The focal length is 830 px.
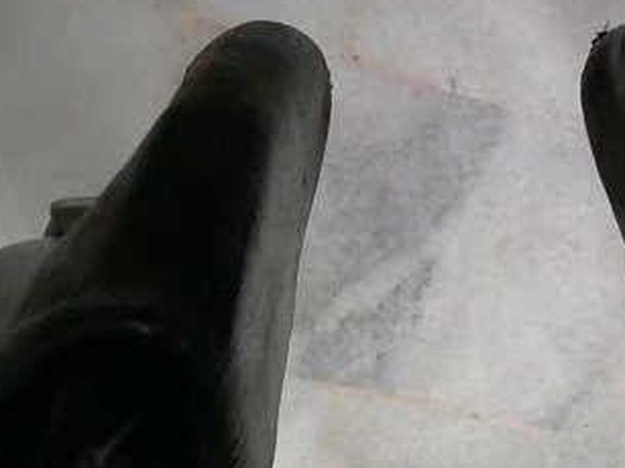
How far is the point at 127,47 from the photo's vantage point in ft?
2.05

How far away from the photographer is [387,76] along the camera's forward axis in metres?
0.63

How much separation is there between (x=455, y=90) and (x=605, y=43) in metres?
0.55

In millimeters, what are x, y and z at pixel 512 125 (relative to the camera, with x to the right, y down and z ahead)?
(159, -88, 637)

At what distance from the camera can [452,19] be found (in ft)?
2.04

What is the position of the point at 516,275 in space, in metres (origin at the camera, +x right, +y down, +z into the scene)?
(0.165, 0.034, 0.658)

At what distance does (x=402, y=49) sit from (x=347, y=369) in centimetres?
25.9

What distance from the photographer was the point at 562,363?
671 millimetres

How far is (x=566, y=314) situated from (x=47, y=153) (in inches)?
16.71

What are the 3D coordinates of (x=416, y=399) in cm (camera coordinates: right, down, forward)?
(8.5, 13.4, 67.7)

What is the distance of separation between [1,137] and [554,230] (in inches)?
16.91

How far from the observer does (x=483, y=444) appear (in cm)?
68.3

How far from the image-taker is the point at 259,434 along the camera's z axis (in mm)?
92

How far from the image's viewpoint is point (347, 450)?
0.69m

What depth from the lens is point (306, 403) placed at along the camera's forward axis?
678 millimetres

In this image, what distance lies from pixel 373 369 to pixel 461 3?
0.988 ft

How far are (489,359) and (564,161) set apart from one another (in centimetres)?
17.3

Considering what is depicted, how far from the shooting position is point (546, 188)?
2.119ft
